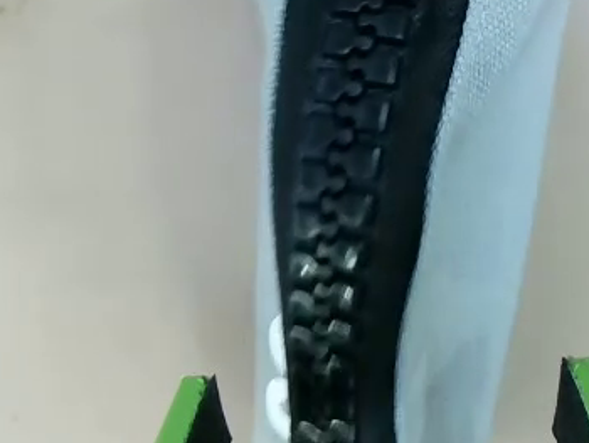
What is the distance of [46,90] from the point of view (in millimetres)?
210

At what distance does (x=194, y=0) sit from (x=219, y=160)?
0.054 metres

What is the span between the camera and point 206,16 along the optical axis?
19.0 centimetres

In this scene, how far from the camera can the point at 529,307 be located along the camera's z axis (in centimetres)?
20.0

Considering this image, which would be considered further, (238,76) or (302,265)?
(238,76)

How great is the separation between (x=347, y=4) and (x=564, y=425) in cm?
10.3

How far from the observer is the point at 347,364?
114 mm

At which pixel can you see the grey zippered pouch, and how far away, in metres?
(384, 176), 0.101 metres

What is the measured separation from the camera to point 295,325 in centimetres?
11.5

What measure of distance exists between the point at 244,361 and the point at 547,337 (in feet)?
0.373

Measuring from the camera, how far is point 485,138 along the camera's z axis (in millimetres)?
109

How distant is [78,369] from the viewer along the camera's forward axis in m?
0.251

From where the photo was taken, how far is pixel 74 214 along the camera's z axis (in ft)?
0.738

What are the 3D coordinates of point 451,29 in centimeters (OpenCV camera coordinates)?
(2.6, -3.2, 9.6)

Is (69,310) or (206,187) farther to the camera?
(69,310)

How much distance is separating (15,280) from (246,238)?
108 millimetres

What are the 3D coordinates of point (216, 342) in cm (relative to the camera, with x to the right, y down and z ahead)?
(-3.0, 4.6, 23.0)
